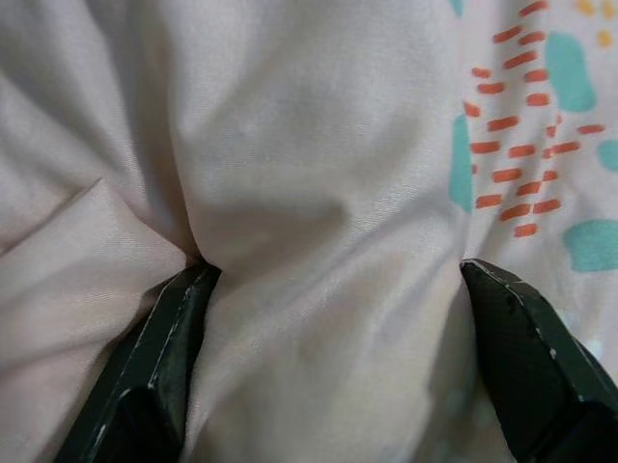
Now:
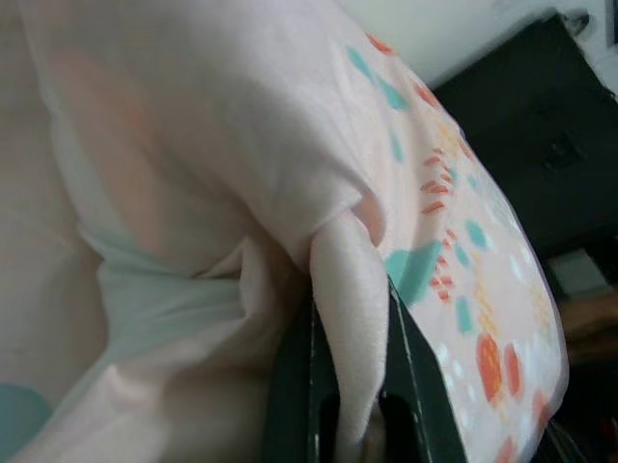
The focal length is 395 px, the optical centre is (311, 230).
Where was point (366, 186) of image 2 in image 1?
moved
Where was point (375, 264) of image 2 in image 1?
moved
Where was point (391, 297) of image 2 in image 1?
on the gripper
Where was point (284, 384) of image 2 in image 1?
on the gripper
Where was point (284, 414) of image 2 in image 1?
on the gripper
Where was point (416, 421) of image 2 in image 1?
on the gripper
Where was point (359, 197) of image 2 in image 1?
moved
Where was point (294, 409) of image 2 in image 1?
on the gripper
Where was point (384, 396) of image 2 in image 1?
on the gripper
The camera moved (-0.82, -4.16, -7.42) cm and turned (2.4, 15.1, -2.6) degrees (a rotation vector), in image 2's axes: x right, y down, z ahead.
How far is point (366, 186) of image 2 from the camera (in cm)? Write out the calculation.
Same point in image 1: it moved, so can't triangulate
Depth by eye: about 8.4 cm
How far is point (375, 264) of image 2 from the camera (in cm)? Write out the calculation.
Same point in image 1: it moved, so can't triangulate
Depth by eye: about 7.5 cm
